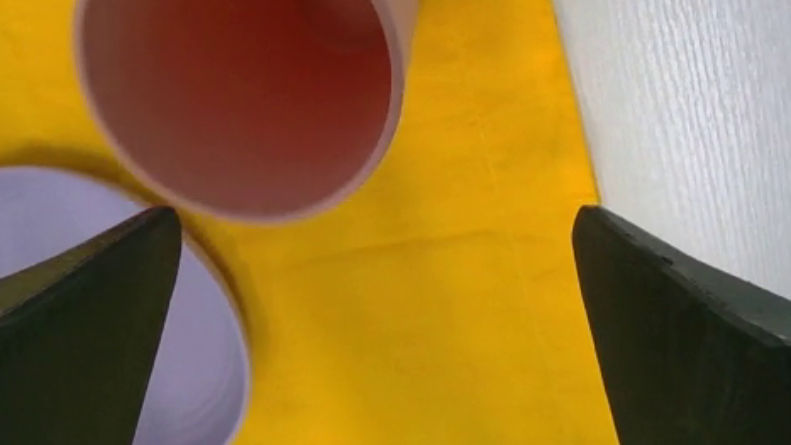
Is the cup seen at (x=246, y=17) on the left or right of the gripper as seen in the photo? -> left
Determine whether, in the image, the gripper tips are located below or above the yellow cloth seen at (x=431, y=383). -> above
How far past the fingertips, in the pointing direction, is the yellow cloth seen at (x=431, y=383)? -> 3.9 cm
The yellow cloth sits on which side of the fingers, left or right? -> right
